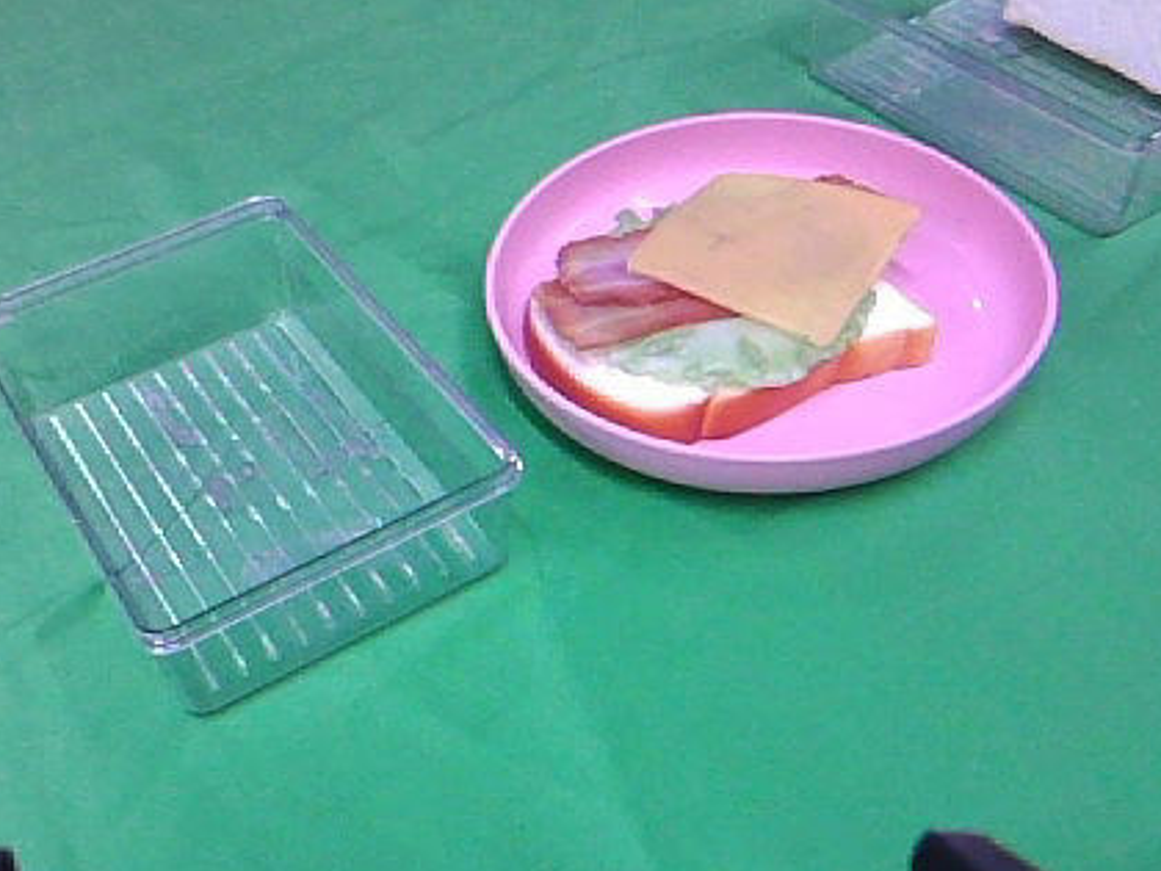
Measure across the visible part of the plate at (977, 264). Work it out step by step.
Real size ≈ 20.7 cm
Edge pixels: (487, 301), (1057, 301)
Size in pixels = 1057 − 487 = 570 px
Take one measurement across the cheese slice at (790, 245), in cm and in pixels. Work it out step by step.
Real size ≈ 8.2 cm
Edge pixels: (681, 203), (874, 278)
Size in pixels = √((874 − 681)² + (278 − 203)²) = 207 px
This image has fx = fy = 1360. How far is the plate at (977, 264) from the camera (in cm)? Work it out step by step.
Distance = focal length × real size / size in pixels = 1360 × 20.7 / 570 = 49.4 cm
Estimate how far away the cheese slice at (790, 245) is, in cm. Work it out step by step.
Distance = focal length × real size / size in pixels = 1360 × 8.2 / 207 = 53.9 cm
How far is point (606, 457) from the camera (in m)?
0.499
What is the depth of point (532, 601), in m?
0.459
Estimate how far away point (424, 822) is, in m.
0.407
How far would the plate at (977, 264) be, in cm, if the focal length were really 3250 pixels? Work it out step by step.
Distance = focal length × real size / size in pixels = 3250 × 20.7 / 570 = 118.0 cm
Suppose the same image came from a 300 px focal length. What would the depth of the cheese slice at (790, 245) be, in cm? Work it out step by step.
Distance = focal length × real size / size in pixels = 300 × 8.2 / 207 = 11.9 cm
